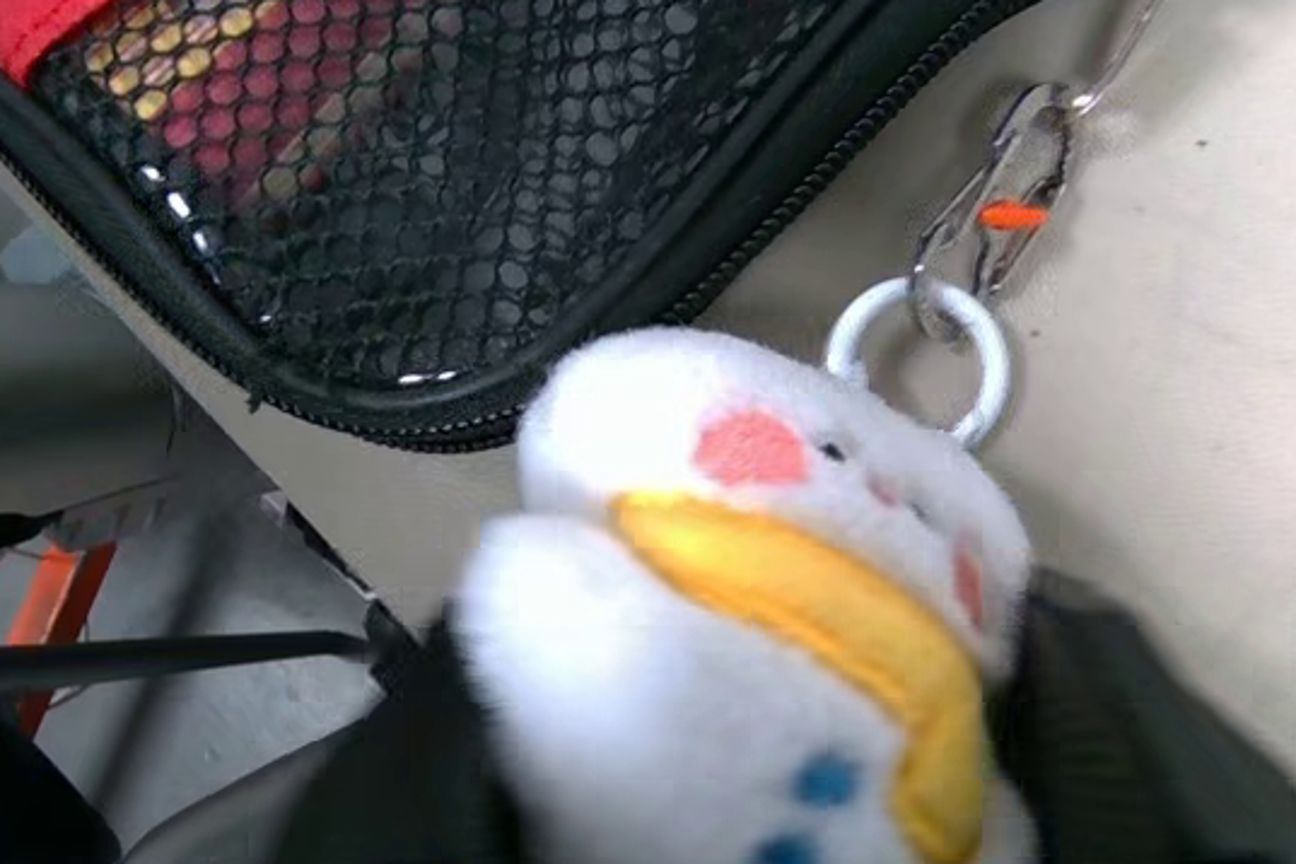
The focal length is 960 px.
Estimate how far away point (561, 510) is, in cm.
7.8
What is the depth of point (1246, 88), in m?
0.118
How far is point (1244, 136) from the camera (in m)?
0.118
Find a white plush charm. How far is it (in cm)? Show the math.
Location: (739, 616)
Edges: (485, 696), (984, 687)
Apparent span = √((984 − 485)² + (696 − 687)²) = 499 px
Actual span ≈ 3.7 cm
Depth = focal length × actual span ÷ apparent span = 960 × 3.7 ÷ 499 = 7.1 cm
